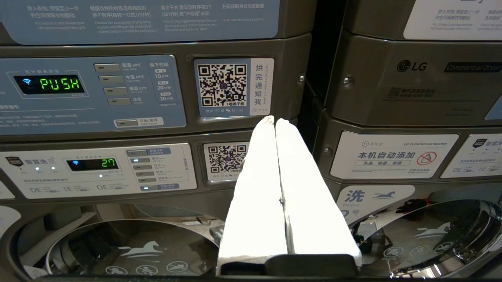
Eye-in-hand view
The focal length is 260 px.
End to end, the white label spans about 19.5 cm.
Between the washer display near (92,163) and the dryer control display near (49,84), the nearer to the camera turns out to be the dryer control display.
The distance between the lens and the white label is 44.1 cm.
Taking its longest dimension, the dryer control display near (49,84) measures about 7.5 cm.
